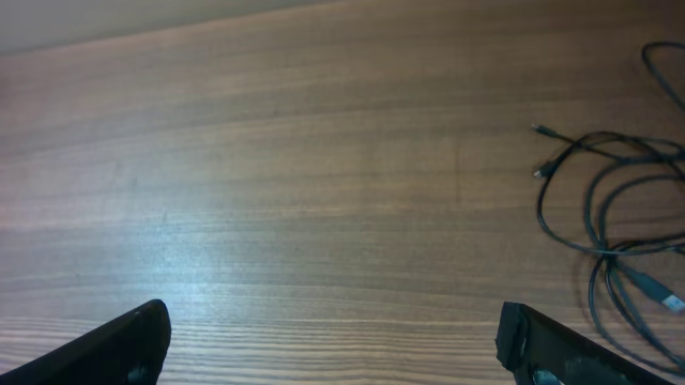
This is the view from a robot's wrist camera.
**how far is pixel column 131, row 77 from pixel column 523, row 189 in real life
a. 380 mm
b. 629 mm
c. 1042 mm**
b

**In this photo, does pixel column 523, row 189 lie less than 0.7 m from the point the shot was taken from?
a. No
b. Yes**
b

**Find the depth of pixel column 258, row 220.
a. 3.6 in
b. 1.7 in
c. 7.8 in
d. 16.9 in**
d

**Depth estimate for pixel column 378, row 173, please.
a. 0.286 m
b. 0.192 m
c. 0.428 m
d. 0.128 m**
c

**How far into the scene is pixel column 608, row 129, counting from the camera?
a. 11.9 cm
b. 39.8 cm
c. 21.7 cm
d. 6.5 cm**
b

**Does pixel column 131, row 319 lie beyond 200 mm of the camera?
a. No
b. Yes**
a

